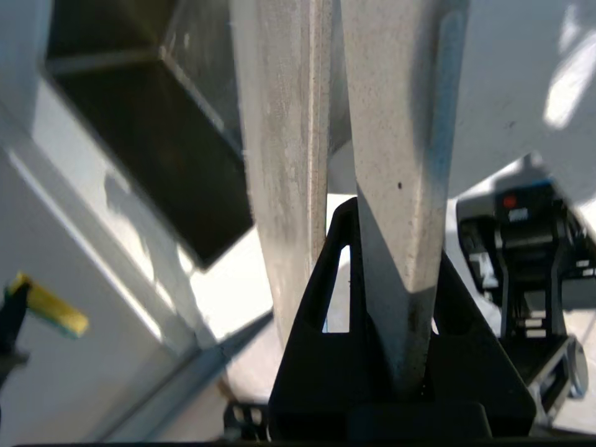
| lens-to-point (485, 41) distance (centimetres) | 29.2 |
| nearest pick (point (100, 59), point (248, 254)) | point (248, 254) |
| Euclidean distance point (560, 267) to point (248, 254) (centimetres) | 77.1 |
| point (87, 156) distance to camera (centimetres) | 74.3 |
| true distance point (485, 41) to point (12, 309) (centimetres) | 58.4 |
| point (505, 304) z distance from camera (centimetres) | 93.3 |
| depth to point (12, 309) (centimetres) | 50.7 |
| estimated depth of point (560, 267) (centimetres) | 89.8 |
